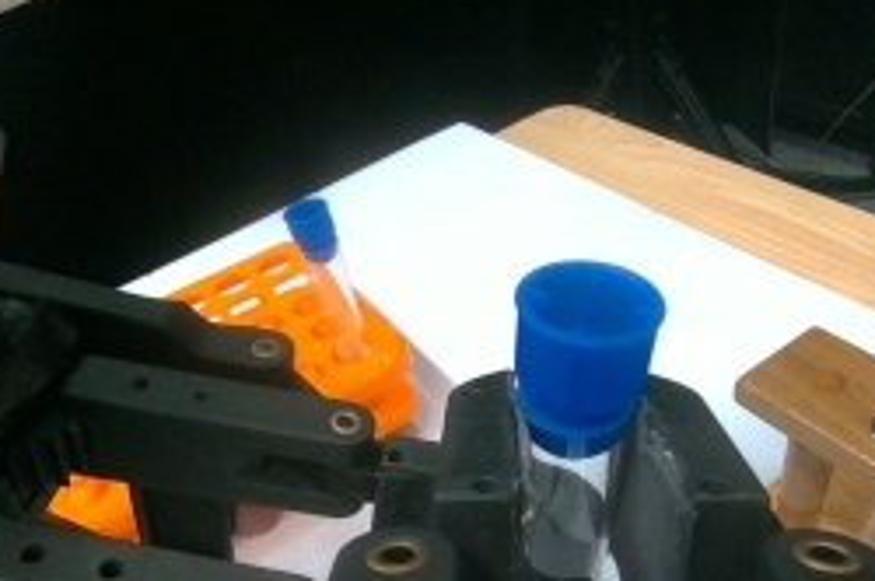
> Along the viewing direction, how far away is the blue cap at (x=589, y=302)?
0.073 meters
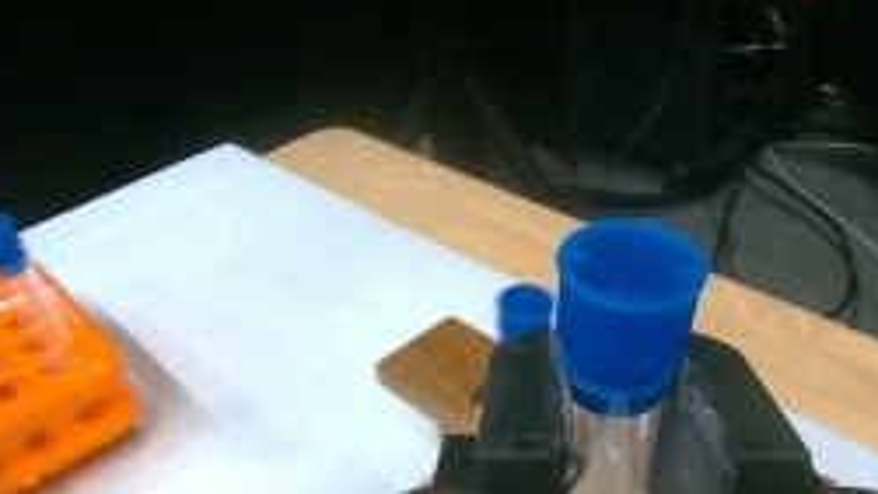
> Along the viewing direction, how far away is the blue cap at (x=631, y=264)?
0.073 meters
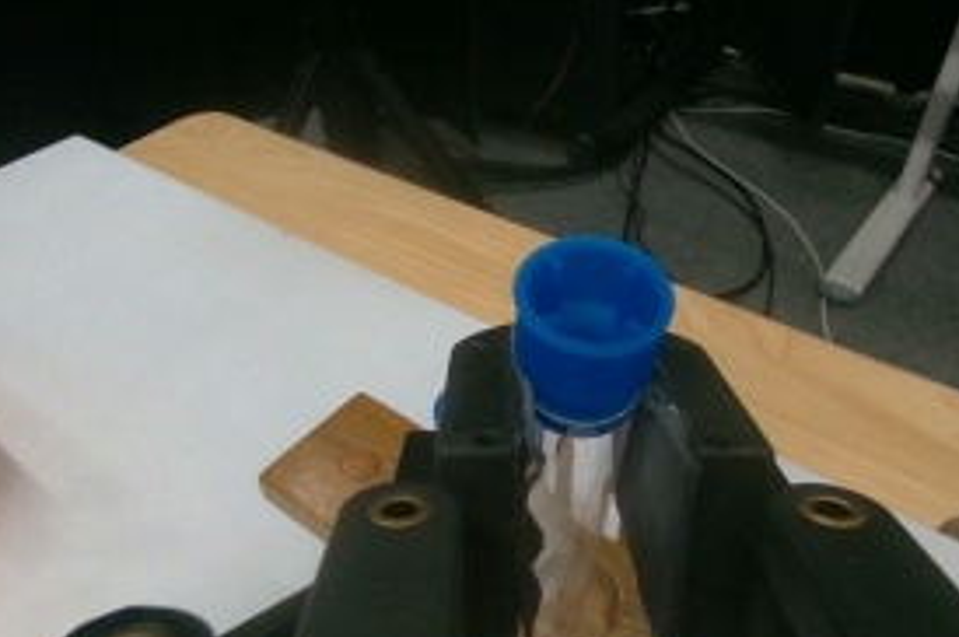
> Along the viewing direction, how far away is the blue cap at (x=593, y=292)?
0.073 meters
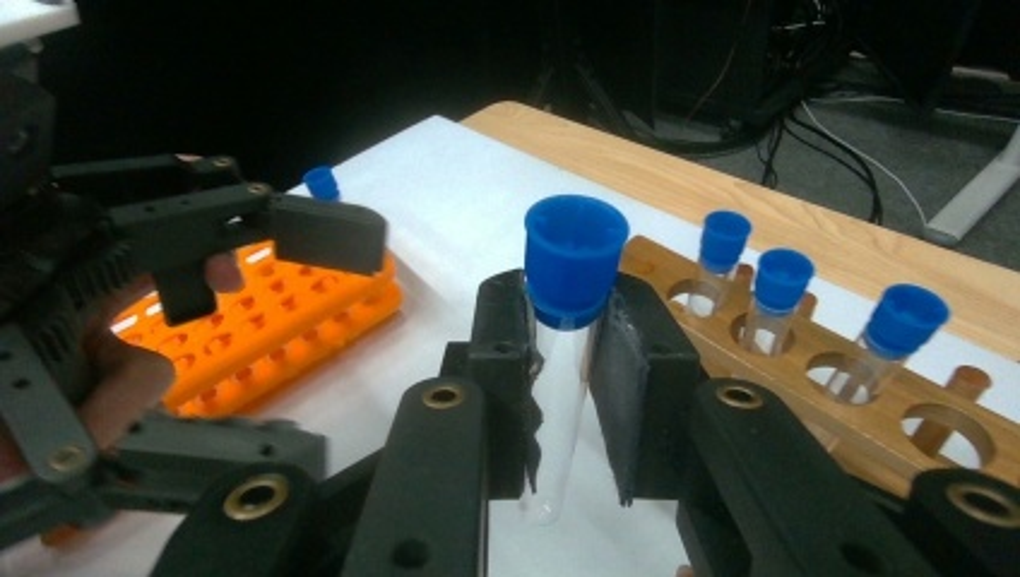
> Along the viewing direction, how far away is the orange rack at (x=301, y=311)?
0.308 meters
